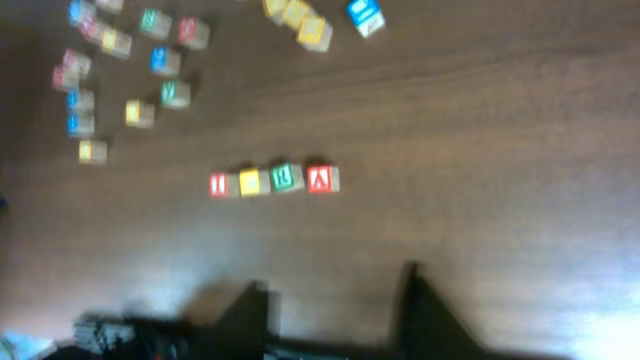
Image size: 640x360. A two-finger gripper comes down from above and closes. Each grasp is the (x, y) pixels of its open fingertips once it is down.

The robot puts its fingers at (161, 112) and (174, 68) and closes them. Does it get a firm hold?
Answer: No

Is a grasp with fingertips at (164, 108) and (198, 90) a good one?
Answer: Yes

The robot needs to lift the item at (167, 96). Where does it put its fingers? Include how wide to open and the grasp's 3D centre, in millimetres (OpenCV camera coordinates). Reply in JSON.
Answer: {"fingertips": [[174, 117], [186, 72]], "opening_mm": 75, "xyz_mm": [-221, -135, 522]}

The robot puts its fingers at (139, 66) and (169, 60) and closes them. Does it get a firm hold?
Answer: No

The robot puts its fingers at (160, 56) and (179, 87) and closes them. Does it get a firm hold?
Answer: No

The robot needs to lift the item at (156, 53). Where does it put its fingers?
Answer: [[154, 75], [186, 68]]

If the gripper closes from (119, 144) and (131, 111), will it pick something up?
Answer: No

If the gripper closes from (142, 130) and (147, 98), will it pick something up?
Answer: Yes

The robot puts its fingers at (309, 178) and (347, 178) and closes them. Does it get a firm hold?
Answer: Yes

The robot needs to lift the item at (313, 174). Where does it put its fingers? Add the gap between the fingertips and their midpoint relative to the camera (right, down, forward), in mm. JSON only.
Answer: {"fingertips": [[323, 206], [332, 150]], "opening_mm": 73, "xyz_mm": [14, 0, 418]}

